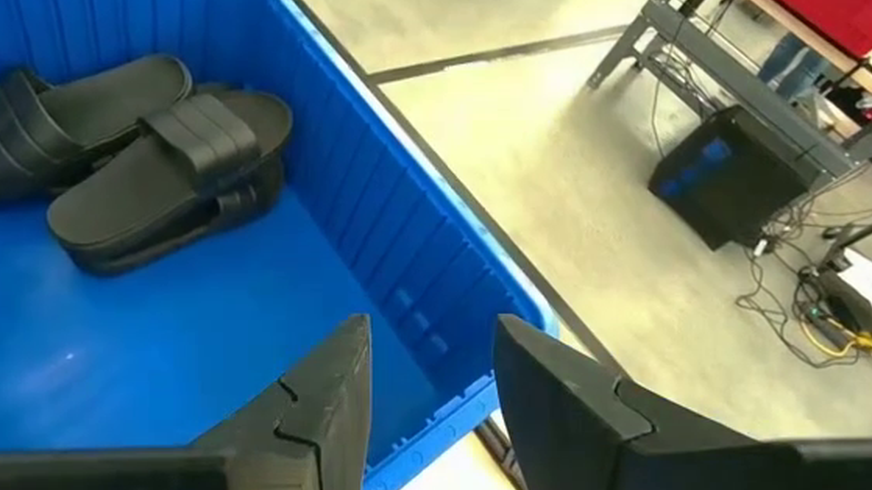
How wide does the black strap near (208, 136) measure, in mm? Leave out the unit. 99
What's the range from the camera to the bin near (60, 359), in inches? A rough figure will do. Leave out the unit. 19
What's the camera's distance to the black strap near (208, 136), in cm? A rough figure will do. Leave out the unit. 51
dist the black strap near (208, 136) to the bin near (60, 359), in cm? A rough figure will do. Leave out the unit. 25
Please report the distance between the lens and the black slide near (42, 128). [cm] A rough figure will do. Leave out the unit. 49
